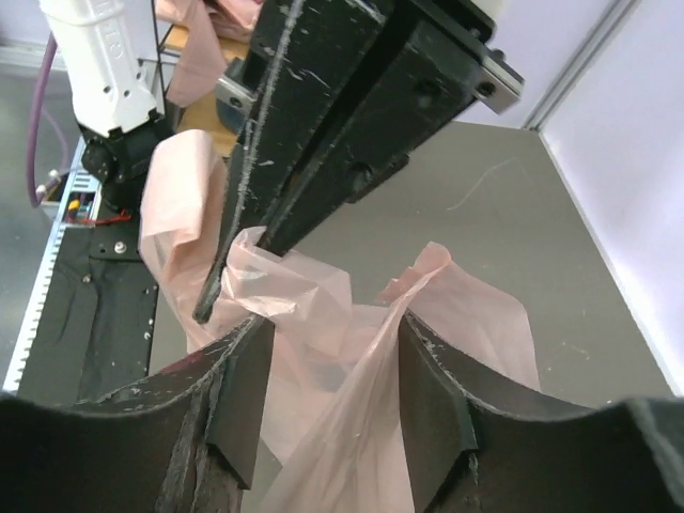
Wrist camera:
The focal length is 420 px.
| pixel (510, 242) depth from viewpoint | 68.8 centimetres. |
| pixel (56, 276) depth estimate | 47.5 centimetres. |
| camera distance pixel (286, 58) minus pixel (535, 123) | -80.4 centimetres. |
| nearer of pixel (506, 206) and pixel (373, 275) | Pixel (373, 275). |
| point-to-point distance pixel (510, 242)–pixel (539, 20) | 40.5 centimetres. |
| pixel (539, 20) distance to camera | 73.5 centimetres. |
